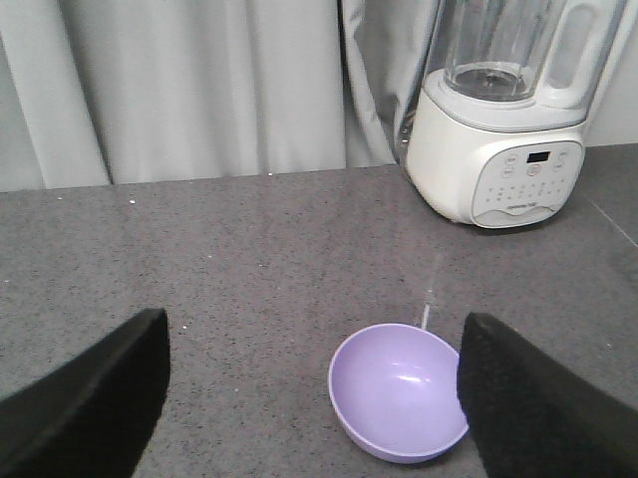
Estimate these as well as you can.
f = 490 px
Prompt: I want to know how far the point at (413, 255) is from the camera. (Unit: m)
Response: Roughly 0.654 meters.

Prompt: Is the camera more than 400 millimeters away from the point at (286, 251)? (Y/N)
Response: Y.

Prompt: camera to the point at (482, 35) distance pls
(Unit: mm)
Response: Roughly 661 millimeters.

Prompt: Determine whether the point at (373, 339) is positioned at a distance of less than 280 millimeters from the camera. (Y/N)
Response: N.

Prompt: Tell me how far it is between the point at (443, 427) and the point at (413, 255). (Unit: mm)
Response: Roughly 247 millimeters.

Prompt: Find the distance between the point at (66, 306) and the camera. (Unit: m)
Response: Roughly 0.577 meters.

